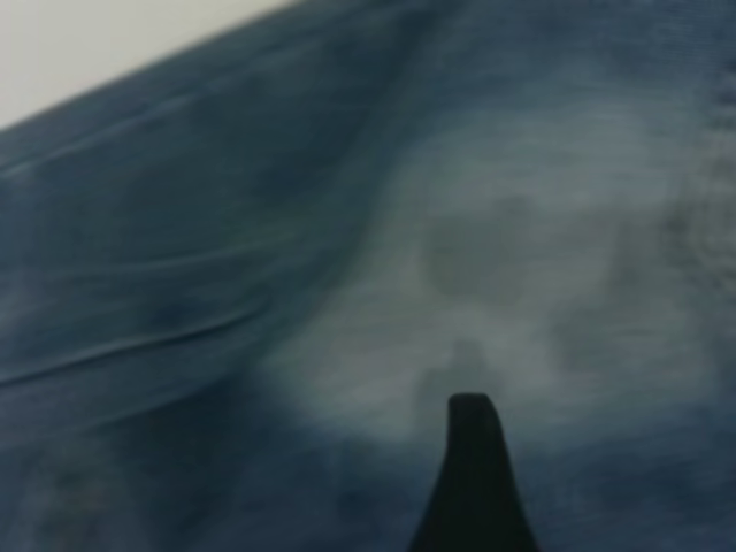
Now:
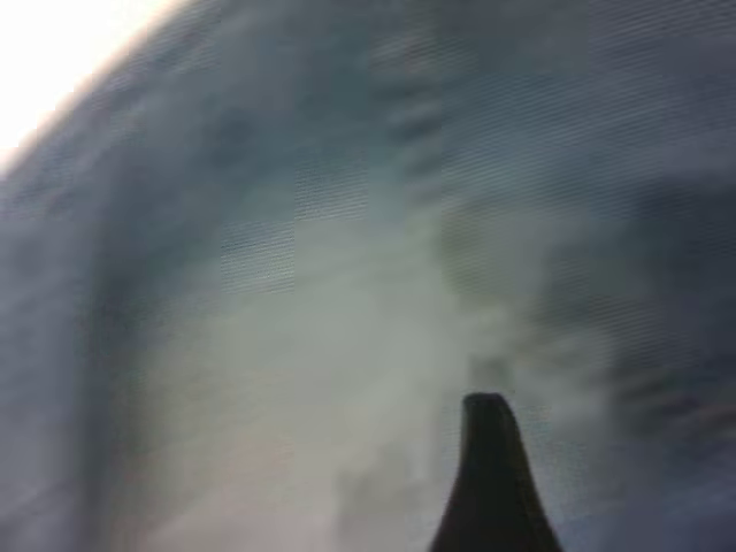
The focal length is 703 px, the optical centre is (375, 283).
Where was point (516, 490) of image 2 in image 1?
on the gripper
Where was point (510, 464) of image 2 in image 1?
on the gripper
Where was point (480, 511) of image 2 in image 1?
on the gripper
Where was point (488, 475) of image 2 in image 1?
on the gripper
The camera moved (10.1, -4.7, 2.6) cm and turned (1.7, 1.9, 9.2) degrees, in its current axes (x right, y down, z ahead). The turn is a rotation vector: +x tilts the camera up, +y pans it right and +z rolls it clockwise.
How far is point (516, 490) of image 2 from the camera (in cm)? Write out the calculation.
Same point in image 1: it moves with the camera, so can't triangulate
Depth by eye ≈ 9.4 cm
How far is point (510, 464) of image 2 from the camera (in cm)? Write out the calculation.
Same point in image 1: it moves with the camera, so can't triangulate
Depth by eye ≈ 10.0 cm
